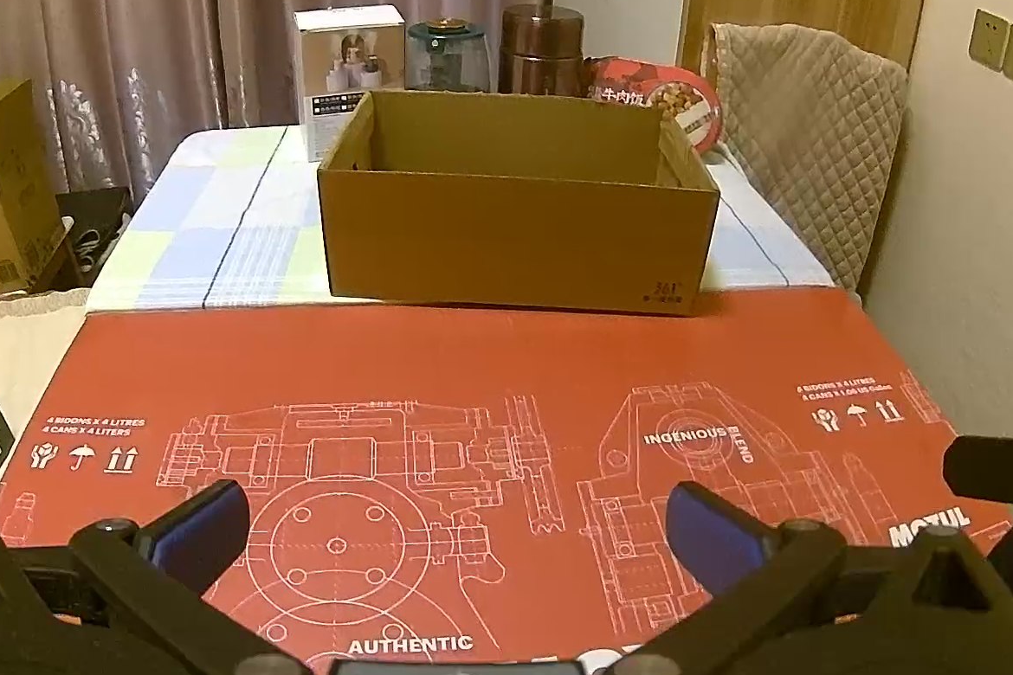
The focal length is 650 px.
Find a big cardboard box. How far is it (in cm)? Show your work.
Position in the image: (448, 196)
Edges: (319, 192), (716, 210)
Apparent span = sqrt((716 - 319)^2 + (210 - 192)^2) = 397 px
Actual span ≈ 33.0 cm
Depth = focal length * actual span / apparent span = 650 * 33.0 / 397 = 54.0 cm
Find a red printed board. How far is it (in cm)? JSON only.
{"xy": [458, 481], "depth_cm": 42.5}
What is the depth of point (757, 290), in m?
0.61
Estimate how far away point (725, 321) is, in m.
0.57
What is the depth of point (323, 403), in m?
0.48
